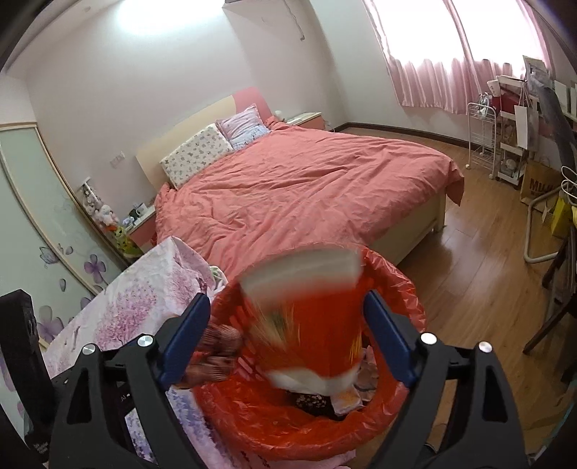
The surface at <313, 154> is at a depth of 120 cm.
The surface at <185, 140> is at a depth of 188 cm.
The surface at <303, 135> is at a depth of 157 cm.
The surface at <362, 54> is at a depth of 178 cm.
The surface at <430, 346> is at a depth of 6 cm.
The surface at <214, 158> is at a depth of 189 cm.
